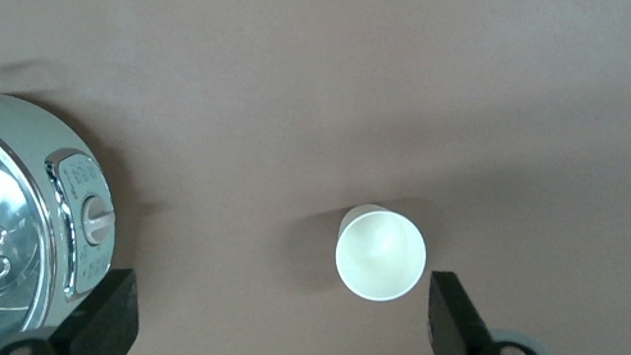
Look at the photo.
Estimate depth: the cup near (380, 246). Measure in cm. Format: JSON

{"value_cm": 43.8}

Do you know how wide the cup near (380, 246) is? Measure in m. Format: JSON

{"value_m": 0.076}

